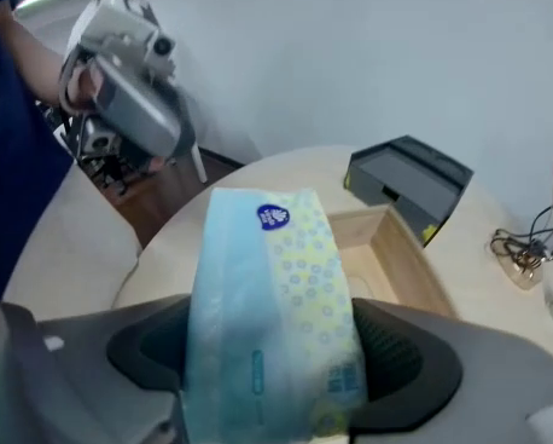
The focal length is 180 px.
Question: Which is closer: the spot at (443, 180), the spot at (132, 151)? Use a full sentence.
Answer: Between the spot at (443, 180) and the spot at (132, 151), the one closer to the camera is the spot at (132, 151).

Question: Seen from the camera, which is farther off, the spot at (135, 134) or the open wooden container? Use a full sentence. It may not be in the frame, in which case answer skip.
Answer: Looking at the spot at (135, 134) and the open wooden container, the one further back is the open wooden container.

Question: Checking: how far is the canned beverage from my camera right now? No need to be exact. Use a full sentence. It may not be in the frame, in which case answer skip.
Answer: skip

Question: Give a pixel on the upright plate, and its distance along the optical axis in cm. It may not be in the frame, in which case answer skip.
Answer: skip

